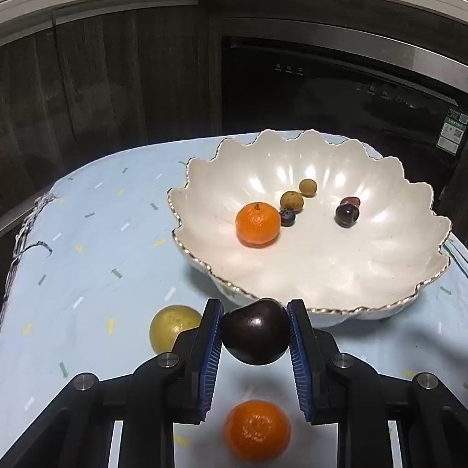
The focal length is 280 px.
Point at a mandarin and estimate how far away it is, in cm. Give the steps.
Pixel: (259, 220)
Edge pixels: (235, 224), (280, 224)
Apparent size = 280 - 235 = 45 px
Actual size: about 4.6 cm
Distance from the camera = focal length * actual size / apparent size = 280 * 4.6 / 45 = 28.6 cm
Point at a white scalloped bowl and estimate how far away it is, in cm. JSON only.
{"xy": [367, 270], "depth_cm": 27.5}
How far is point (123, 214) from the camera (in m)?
0.338
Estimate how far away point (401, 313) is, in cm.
24.6
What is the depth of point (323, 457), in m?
0.154
